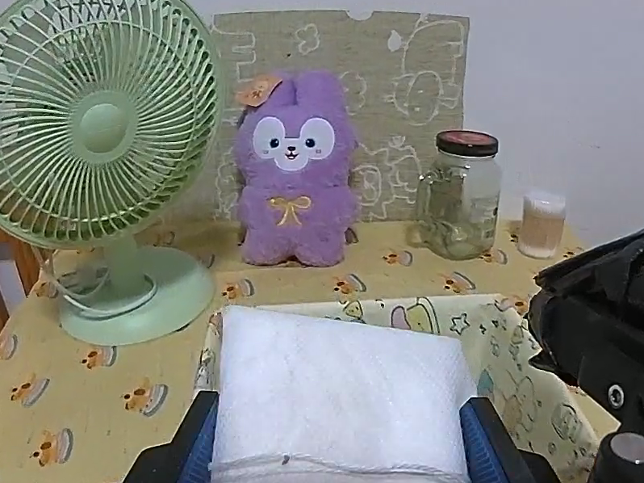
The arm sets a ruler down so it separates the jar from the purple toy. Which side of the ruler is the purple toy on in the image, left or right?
left
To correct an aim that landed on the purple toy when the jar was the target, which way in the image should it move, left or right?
right
